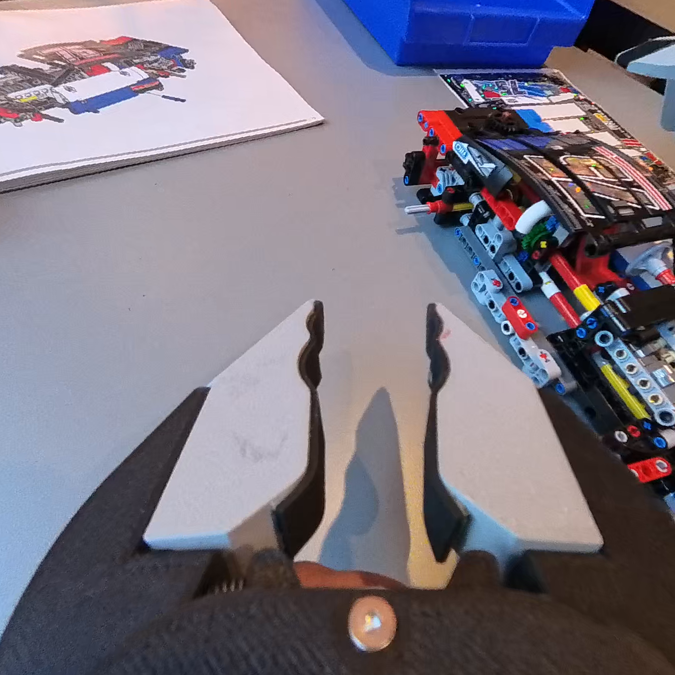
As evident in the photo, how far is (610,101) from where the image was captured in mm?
401

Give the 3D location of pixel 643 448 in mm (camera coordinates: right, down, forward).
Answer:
(132, 48, 159)

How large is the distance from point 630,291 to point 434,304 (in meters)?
0.139

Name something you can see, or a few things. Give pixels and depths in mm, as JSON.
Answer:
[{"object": "partly built lego car", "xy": [566, 274], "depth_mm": 192}, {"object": "open instruction booklet", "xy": [95, 92], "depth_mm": 286}]

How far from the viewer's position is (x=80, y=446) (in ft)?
0.539

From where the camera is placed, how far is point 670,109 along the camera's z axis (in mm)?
285

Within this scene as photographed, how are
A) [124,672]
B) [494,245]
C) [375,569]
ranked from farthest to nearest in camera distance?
[494,245] > [375,569] > [124,672]

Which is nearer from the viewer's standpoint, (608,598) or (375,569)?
(608,598)

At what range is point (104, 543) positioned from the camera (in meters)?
0.066

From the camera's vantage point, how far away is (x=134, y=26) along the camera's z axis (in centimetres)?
34.2

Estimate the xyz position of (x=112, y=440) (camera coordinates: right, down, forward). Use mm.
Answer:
(-86, 41, 166)

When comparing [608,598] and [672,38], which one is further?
[672,38]

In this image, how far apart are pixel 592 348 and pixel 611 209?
6.7 centimetres

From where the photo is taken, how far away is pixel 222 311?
0.206 metres

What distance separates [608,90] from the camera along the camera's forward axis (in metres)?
0.418

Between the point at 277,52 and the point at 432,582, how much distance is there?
409 mm

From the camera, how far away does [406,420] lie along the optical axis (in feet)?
0.599

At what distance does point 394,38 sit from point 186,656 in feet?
1.462
